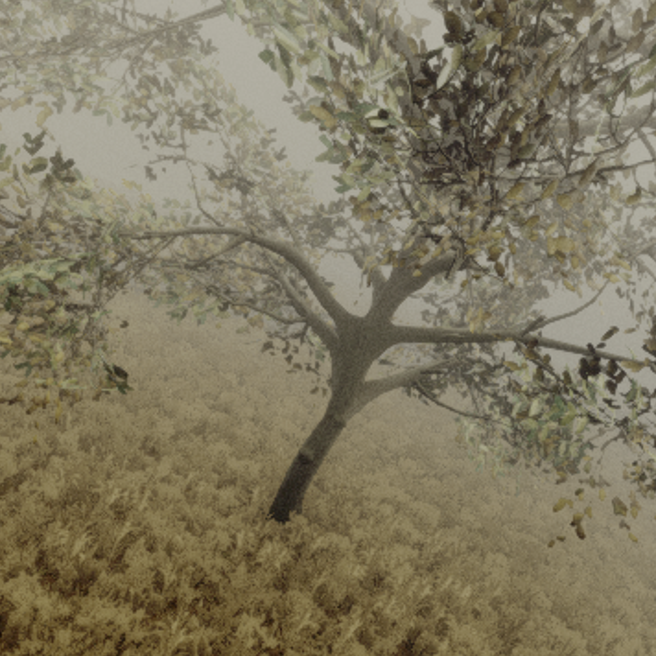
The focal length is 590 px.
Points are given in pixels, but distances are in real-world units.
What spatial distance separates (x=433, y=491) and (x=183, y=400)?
5812mm

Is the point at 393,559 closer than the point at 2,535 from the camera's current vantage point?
No

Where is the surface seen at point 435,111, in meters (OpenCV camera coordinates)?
(0.92, -1.76, 5.04)

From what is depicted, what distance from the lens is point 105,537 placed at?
753 cm

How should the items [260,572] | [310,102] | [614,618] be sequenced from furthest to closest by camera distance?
[614,618]
[260,572]
[310,102]

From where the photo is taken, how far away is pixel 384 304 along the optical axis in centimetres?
899

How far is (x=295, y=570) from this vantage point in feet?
27.3

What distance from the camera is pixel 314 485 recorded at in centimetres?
1185

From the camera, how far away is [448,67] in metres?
3.77

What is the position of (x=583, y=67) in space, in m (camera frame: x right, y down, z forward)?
(2.11, -2.11, 4.92)

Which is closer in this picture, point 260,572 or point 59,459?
point 260,572

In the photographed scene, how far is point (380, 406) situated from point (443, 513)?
4851mm

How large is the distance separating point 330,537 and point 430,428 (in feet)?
31.4

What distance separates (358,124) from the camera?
5.41m

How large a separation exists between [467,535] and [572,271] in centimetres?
572

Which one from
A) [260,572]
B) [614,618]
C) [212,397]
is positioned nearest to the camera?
[260,572]

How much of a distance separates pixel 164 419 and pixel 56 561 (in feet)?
15.1

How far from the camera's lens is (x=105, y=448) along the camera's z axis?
32.7ft

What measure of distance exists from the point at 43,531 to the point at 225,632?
2.61 m

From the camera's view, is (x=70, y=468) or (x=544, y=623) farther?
(x=544, y=623)

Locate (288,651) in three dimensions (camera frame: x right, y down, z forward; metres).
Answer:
(-0.47, 3.93, 6.83)

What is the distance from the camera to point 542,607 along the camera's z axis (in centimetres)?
1024
